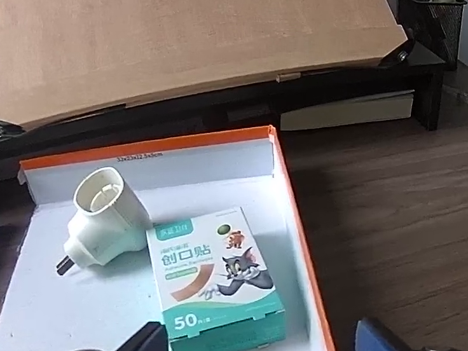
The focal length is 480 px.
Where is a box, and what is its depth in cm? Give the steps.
Location: (220, 302)
Edges: (159, 299), (268, 268)
Size in the image = √((268 - 159)² + (299 - 268)²) = 113 px
Actual size ≈ 6.9 cm
Distance = focal length × actual size / size in the image = 480 × 6.9 / 113 = 29.3 cm
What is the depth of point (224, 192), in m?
0.41
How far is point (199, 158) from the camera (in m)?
0.40
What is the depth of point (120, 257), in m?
0.35
